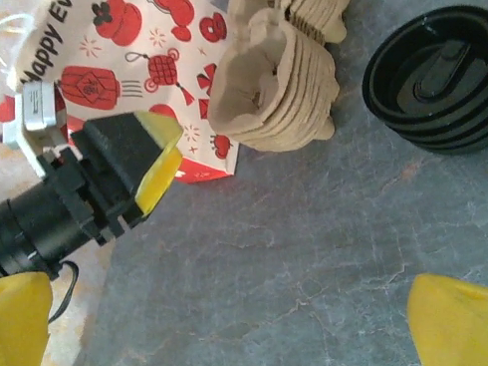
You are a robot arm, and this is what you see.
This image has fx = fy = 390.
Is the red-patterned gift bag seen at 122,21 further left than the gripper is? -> Yes.
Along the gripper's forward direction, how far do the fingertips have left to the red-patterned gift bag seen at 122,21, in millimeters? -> 366 millimeters.
